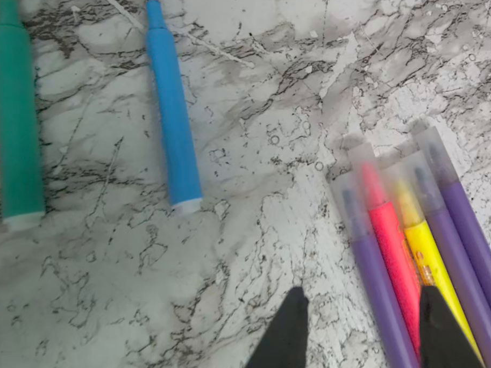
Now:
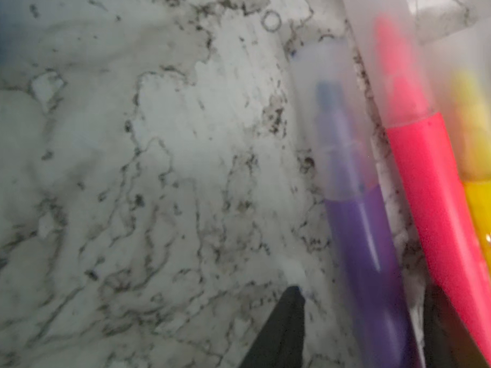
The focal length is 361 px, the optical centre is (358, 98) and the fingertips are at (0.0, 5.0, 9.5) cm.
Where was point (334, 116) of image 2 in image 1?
[352, 203]
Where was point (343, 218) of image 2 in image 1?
[360, 249]
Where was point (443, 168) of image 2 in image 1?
[393, 226]
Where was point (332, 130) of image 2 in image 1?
[352, 210]
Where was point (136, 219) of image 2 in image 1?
[262, 268]
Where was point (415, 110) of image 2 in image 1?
[378, 202]
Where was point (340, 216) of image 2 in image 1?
[359, 249]
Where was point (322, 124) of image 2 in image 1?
[348, 208]
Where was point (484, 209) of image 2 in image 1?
[412, 240]
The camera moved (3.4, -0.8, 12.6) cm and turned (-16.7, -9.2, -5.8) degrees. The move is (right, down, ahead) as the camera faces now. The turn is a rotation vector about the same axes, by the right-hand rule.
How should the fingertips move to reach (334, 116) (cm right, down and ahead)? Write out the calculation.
Match in image 1: (352, 203)
Lens distortion: small
Without the rotation = (352, 203) rotated by (16.7, 9.2, 5.8) degrees = (405, 97)
Shift in x = 405 - 334 = 71 px
Pixels from centre = 405 - 358 = 47 px
Depth = (focal length × move right - pixels from centre × move ahead) / shift = (361 × 3.4 - 47 × 12.6) / 71 = (1227.4 - 592.2) / 71 = 635.2 / 71 = 8.9 cm
Right of the camera = (x - centre x) × depth / focal length = (334 - 358) × 8.9 / 361 = -0.6 cm
Down from the camera = (y - centre y) × depth / focal length = (116 - 98) × 8.9 / 361 = 0.4 cm
Offset = (right, down, depth) - fingertips = (-0.6, 0.4, 8.9) - (0.0, 5.0, 9.5) = (-0.6, -4.6, -0.6) cm
Would closing now pinch that exact spot? no
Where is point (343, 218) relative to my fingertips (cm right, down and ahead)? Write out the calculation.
Match in image 1: (360, 249)
Lens distortion: small, but non-square pixels can throw off triangulation
Depth by eye ≈ 9.1 cm
Right of the camera ≈ -0.4 cm
Down from the camera ≈ 2.8 cm
Offset = (right, down, depth) - fingertips = (-0.4, 2.8, 9.1) - (0.0, 5.0, 9.5) = (-0.4, -2.2, -0.4) cm
Would closing now pinch that exact spot? no
